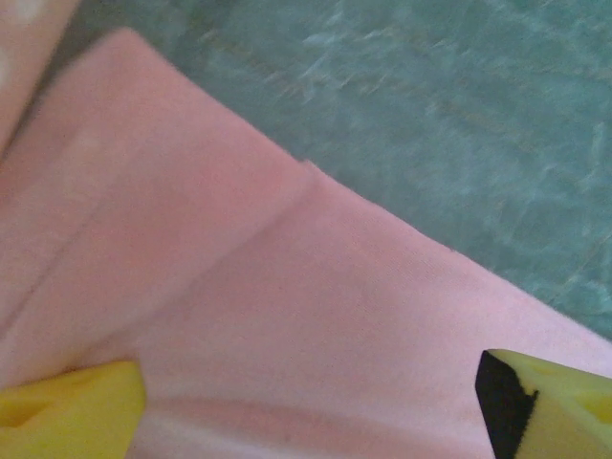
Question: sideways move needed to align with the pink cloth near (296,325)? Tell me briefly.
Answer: Maybe 0.1 in to the left.

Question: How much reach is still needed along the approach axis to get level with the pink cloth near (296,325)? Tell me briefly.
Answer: 0.5 in.

